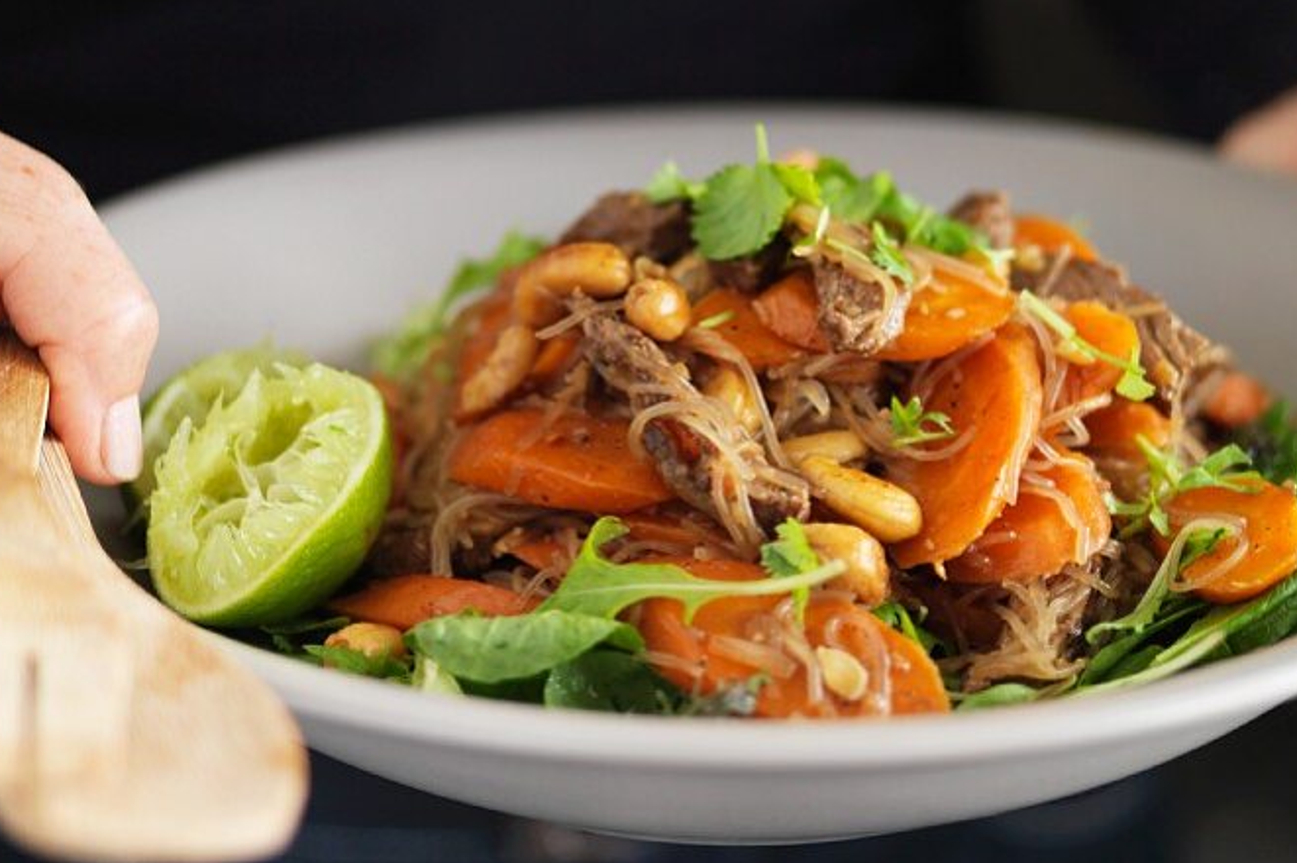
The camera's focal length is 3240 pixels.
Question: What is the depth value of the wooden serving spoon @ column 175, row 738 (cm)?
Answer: 46.4 centimetres

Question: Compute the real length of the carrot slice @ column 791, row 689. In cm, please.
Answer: 5.3 centimetres

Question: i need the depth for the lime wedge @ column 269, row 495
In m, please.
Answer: 0.592 metres

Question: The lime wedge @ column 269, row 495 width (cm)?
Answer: 4.7 centimetres

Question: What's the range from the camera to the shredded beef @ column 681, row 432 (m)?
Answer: 0.592 metres

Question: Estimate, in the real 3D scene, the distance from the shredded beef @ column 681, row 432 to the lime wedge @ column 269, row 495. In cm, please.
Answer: 7.6 centimetres

